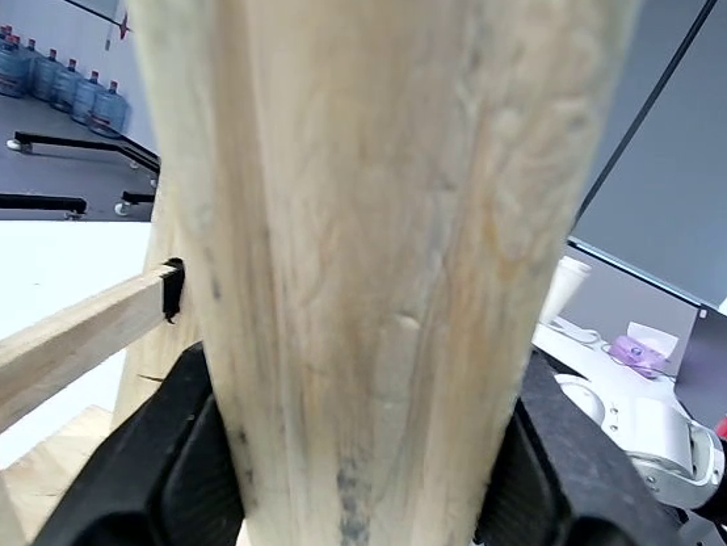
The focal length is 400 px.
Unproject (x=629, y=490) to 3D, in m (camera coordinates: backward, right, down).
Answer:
(-0.050, 0.035, 0.028)

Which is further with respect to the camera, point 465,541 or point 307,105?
point 465,541

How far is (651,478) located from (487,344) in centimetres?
31.2

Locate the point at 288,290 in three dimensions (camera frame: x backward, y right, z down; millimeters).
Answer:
(-53, -10, 2)

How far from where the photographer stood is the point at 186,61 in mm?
44

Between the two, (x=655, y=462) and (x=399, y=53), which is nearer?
(x=399, y=53)

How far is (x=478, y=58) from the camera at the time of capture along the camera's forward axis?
0.041 meters

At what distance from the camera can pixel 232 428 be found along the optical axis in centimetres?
6.2

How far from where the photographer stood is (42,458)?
0.735ft

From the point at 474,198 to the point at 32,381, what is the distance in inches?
4.64

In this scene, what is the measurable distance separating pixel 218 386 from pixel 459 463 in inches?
1.53

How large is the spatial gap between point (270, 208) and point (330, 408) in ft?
0.097

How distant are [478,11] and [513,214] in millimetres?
21

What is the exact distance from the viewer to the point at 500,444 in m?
0.060

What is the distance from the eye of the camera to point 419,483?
61 millimetres

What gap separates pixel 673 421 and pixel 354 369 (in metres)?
0.336

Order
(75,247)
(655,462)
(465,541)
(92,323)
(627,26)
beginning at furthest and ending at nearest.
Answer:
(75,247), (655,462), (92,323), (465,541), (627,26)

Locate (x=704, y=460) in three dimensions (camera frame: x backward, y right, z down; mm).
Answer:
(-279, 250, 137)

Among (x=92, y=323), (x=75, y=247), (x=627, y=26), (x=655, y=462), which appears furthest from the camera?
(x=75, y=247)

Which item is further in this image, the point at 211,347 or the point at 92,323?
the point at 92,323

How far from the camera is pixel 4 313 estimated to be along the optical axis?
31.9cm

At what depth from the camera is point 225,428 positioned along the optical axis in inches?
2.48

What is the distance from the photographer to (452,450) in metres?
0.059
